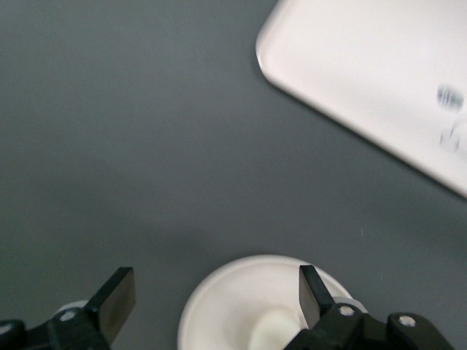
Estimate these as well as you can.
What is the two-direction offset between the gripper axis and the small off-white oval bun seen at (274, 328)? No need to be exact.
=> Right 5 cm and down 11 cm.
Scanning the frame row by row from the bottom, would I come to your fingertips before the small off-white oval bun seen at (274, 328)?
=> No.
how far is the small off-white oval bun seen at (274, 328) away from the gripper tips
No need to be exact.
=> Around 18 cm.
